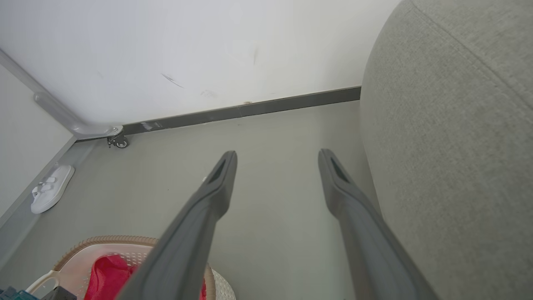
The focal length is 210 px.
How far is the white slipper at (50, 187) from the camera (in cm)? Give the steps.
Physical span ≈ 6.9 cm
Edges: (45, 181), (60, 198)
Span in the image = sqrt((60 - 45)^2 + (198 - 181)^2) = 23 px
Depth = focal length * physical span / span in the image = 210 * 6.9 / 23 = 63.0 cm
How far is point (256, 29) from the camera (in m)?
0.465
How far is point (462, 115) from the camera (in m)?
0.128
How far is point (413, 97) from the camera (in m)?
0.176
